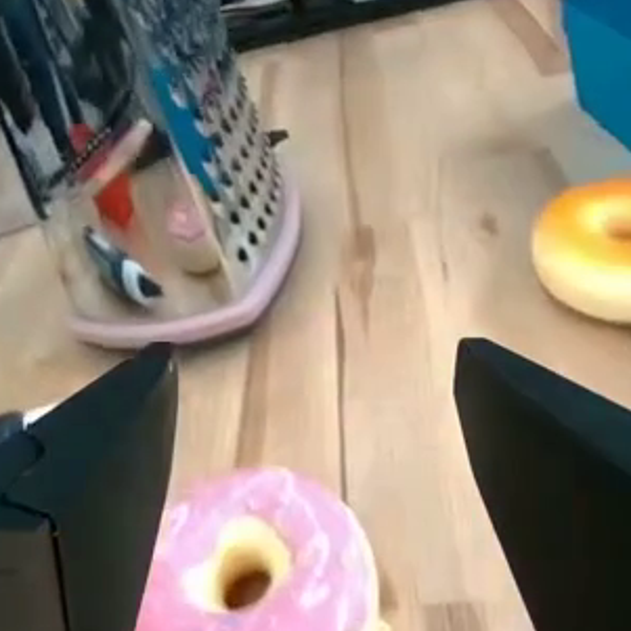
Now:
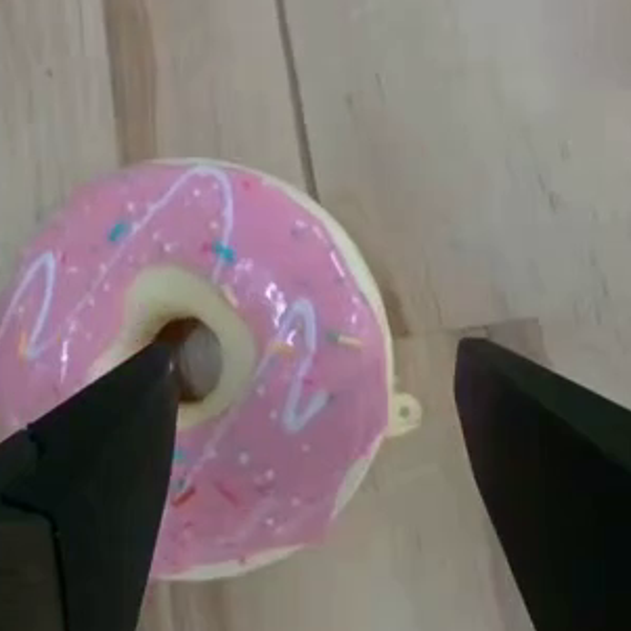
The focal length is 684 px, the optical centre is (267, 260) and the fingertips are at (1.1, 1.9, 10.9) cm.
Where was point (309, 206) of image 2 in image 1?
[338, 502]
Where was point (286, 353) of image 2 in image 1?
[308, 564]
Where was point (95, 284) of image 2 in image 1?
[205, 522]
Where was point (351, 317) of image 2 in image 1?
[351, 553]
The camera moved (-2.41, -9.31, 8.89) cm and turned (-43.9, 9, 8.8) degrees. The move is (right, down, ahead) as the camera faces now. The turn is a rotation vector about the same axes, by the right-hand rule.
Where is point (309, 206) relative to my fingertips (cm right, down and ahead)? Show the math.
Same point in image 1: (338, 502)
Lens distortion: small
With the camera's turn undone = (338, 502) rotated by (43.9, -9, -8.8) degrees = (220, -55)
Parallax in y = -55 - 206 = -261 px
Pixels from centre = -55 - 260 = -315 px
Depth = (focal length * move down - pixels from centre * move ahead) / parallax = (684 * (-9.31) - (-315) * 8.89) / (-261) = (-6368.04 - (-2800.35)) / (-261) = -3567.69 / (-261) = 13.7 cm
Right of the camera = (x - centre x) * depth / focal length = (309 - 267) * 13.7 / 684 = 0.8 cm
Down from the camera = (y - centre y) * depth / focal length = (206 - 260) * 13.7 / 684 = -1.1 cm
From the fingertips = (right, down, depth) - fingertips = (0.8, -1.1, 13.7) - (1.1, 1.9, 10.9) = (-0.3, -3.0, 2.8) cm
Would closing now pinch that exact spot? no
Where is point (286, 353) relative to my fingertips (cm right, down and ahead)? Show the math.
Same point in image 1: (308, 564)
Lens distortion: small
With the camera's turn undone = (308, 564) rotated by (43.9, -9, -8.8) degrees = (199, 12)
Parallax in y = 12 - 353 = -341 px
Pixels from centre = 12 - 260 = -248 px
Depth = (focal length * move down - pixels from centre * move ahead) / parallax = (684 * (-9.31) - (-248) * 8.89) / (-341) = (-6368.04 - (-2204.72)) / (-341) = -4163.32 / (-341) = 12.2 cm
Right of the camera = (x - centre x) * depth / focal length = (286 - 267) * 12.2 / 684 = 0.3 cm
Down from the camera = (y - centre y) * depth / focal length = (353 - 260) * 12.2 / 684 = 1.7 cm
From the fingertips = (right, down, depth) - fingertips = (0.3, 1.7, 12.2) - (1.1, 1.9, 10.9) = (-0.8, -0.2, 1.3) cm
Would closing now pinch that exact spot? maybe
